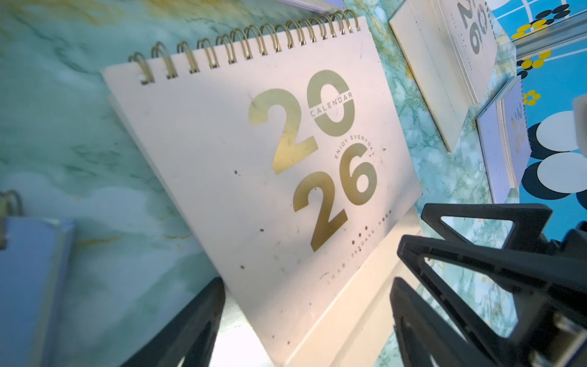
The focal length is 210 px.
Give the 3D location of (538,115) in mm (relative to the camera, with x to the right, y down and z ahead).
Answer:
(540, -122, 469)

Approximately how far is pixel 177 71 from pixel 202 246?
69 millimetres

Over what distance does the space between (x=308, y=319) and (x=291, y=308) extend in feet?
0.044

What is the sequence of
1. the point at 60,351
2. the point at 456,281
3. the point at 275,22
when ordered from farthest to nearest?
1. the point at 456,281
2. the point at 275,22
3. the point at 60,351

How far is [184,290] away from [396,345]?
0.595ft

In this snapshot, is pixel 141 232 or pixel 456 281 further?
pixel 456 281

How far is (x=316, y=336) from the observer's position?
12.6cm

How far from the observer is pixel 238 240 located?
9.3cm

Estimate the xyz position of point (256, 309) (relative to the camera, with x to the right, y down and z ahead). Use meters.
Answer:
(-0.022, 0.060, 0.097)

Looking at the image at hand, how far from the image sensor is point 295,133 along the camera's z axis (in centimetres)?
11.1

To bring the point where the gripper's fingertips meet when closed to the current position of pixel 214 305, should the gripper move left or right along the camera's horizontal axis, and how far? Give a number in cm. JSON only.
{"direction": "left", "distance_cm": 3.8}

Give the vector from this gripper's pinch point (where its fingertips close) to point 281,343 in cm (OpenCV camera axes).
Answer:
(-1.1, 3.0, 0.8)

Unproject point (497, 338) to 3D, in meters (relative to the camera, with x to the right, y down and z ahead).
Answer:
(0.100, 0.081, 0.106)

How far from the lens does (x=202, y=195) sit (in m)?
0.086

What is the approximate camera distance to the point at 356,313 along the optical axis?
0.479 feet

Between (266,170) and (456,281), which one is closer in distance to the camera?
(266,170)

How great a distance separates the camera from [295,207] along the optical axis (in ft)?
0.357

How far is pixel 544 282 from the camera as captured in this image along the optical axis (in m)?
0.088

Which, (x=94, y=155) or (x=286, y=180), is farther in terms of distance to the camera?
(x=286, y=180)

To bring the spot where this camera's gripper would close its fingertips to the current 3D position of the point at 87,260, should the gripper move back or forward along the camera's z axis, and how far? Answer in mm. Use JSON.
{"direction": "back", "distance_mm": 22}

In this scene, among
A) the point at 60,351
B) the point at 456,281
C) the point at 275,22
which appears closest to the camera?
the point at 60,351

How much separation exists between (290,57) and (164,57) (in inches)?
2.36

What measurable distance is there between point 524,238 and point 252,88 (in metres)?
0.211

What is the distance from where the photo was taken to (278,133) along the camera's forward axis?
0.347 feet

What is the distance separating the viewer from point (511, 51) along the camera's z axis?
16.45 inches

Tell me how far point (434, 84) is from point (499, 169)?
230mm

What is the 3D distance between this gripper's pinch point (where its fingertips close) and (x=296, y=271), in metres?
0.013
